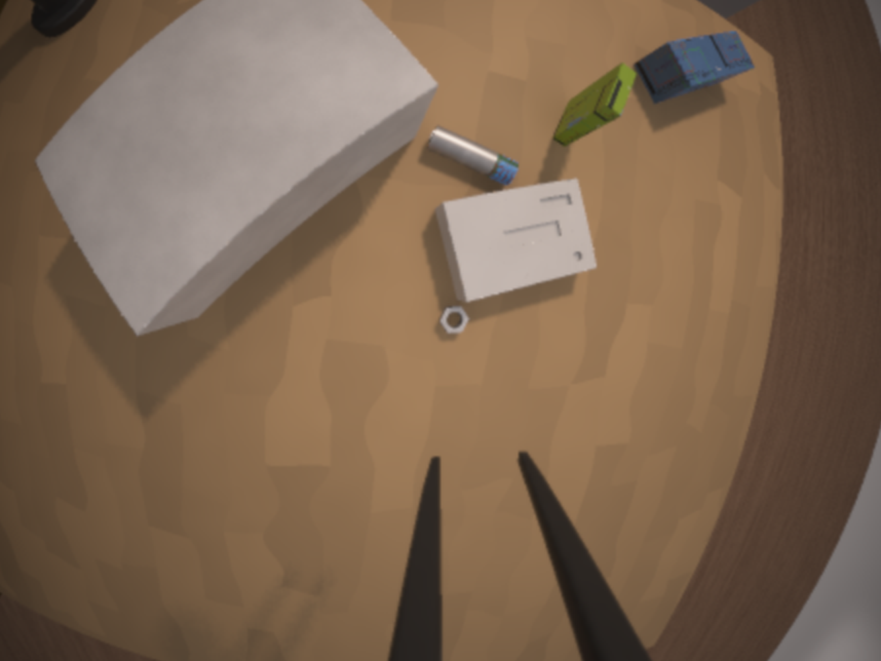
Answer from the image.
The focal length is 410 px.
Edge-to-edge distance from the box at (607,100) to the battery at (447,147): 5 cm
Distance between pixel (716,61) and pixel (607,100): 20 cm
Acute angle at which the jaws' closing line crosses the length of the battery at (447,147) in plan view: 24°
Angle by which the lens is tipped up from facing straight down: 14°
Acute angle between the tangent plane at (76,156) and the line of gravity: 90°
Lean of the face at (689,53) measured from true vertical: 89°
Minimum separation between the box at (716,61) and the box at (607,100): 9 cm
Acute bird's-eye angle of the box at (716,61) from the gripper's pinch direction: 25°
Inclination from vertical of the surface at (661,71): 0°
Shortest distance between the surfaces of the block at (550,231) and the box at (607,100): 4 cm
